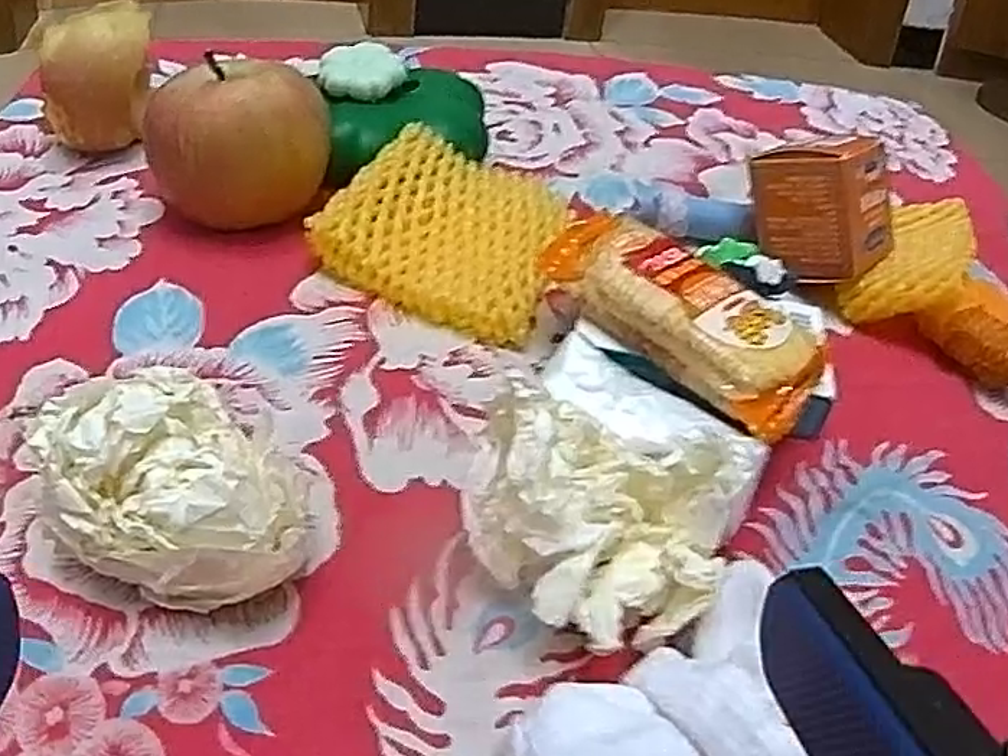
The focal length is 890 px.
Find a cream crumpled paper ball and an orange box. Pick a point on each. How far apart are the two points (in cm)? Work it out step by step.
Cream crumpled paper ball: at (178, 489), depth ≈ 19.2 cm
Orange box: at (819, 208), depth ≈ 30.7 cm
Offset in the image plane ≈ 22.3 cm
Depth offset = 30.7 − 19.2 = 11.5 cm
Total distance = √(offset in the image plane² + depth offset²) = √(22.3² + 11.5²) = 25.1 cm
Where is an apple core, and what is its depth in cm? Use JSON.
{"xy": [94, 74], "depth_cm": 34.8}
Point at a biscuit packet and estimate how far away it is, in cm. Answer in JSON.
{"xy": [697, 323], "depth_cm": 24.6}
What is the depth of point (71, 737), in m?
0.180
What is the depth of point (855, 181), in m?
0.299
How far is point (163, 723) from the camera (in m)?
0.186
